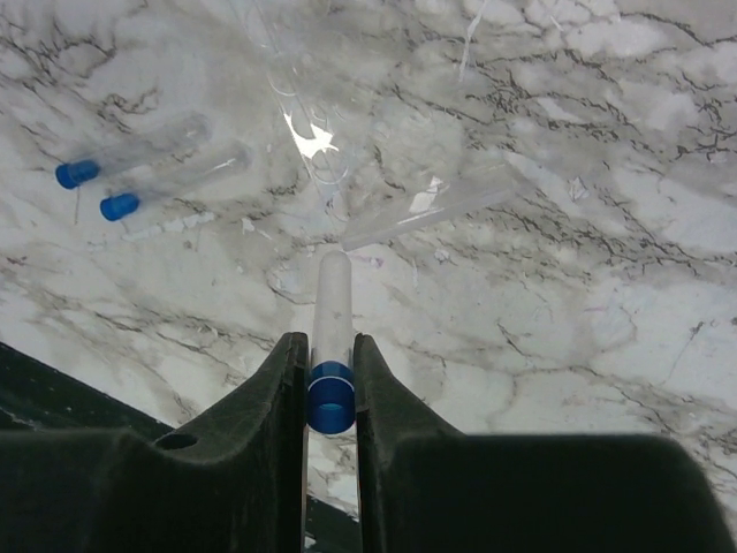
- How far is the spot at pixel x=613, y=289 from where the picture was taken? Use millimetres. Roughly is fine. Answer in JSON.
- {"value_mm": 249}
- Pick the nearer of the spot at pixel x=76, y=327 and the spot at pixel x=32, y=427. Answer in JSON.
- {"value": "spot at pixel x=76, y=327"}
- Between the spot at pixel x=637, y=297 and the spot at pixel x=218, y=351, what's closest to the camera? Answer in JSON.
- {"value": "spot at pixel x=637, y=297"}
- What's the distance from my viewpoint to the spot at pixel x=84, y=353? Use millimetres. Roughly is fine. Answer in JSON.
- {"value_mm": 323}
